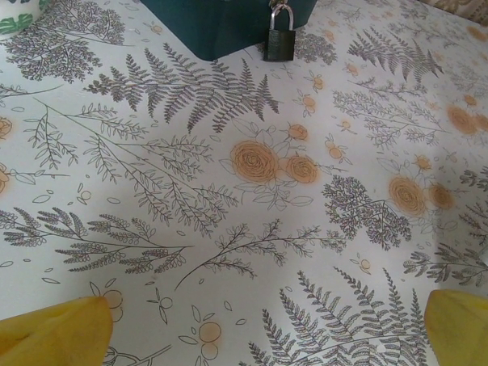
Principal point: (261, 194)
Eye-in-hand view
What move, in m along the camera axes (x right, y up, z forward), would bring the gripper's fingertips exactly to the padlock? (0.016, 0.176, 0.215)
